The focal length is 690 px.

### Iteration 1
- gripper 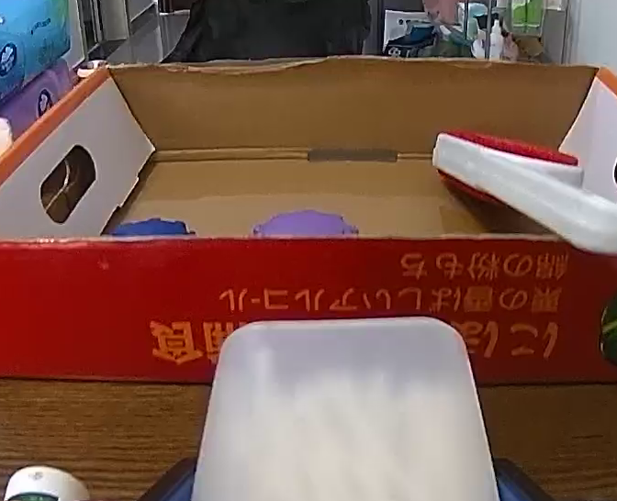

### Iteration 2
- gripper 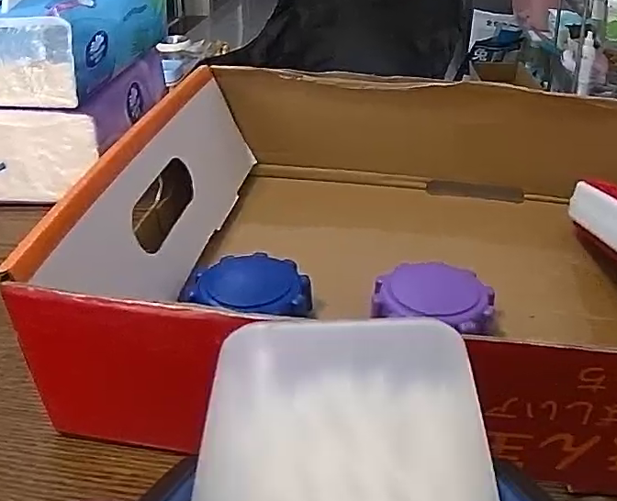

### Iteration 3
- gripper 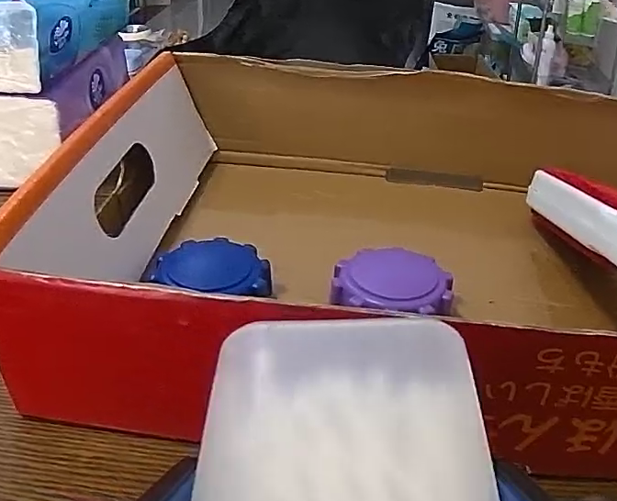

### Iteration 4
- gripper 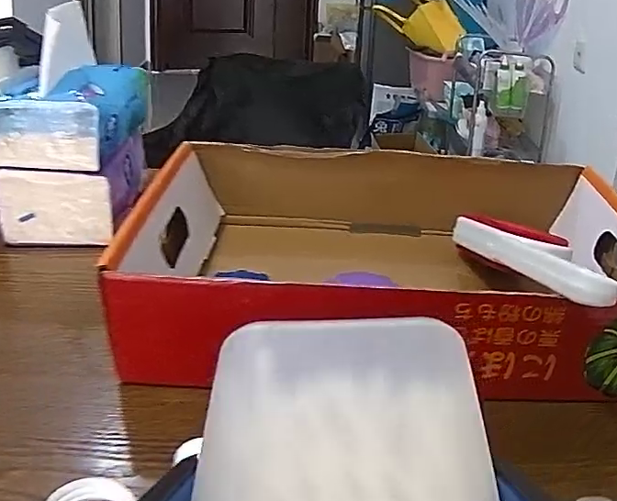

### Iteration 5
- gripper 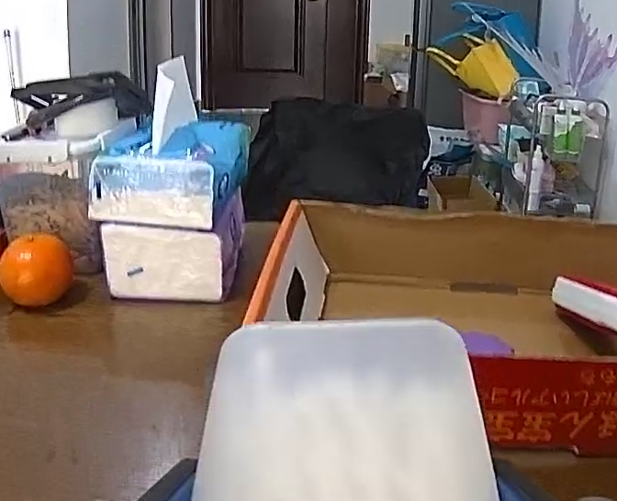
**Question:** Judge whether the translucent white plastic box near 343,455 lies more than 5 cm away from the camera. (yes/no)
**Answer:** yes

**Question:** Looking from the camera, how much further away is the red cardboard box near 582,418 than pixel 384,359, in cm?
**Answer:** 22.7 cm

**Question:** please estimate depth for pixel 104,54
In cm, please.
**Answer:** 308.4 cm

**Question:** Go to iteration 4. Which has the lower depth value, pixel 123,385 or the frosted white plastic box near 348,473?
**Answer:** the frosted white plastic box near 348,473

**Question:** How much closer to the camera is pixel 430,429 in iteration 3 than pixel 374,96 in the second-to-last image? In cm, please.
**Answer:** 295.0 cm

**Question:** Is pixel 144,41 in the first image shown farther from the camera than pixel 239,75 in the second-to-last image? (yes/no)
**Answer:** yes

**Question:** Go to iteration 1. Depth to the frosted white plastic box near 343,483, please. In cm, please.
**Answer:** 10.4 cm

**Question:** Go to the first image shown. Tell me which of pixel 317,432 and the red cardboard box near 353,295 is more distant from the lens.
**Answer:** the red cardboard box near 353,295

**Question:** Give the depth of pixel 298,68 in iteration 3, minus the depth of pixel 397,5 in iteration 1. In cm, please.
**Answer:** -250.6 cm

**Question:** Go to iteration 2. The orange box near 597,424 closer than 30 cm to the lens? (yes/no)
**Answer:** yes

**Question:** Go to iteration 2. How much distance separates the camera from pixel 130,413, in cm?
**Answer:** 22.6 cm

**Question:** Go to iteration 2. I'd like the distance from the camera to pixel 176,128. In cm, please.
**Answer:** 33.9 cm

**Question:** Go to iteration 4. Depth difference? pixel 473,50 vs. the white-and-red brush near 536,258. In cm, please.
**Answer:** 192.8 cm

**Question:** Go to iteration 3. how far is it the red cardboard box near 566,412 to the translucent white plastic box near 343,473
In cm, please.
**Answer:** 12.3 cm

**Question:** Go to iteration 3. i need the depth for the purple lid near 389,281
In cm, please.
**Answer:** 28.9 cm

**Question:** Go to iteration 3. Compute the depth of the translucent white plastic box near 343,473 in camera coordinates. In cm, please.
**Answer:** 10.5 cm

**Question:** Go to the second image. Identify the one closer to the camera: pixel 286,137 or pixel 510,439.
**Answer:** pixel 510,439

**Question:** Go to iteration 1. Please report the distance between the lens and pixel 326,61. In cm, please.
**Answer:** 42.2 cm

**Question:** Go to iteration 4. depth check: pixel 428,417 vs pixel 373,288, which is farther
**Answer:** pixel 373,288

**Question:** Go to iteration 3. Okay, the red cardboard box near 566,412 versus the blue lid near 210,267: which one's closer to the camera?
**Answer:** the red cardboard box

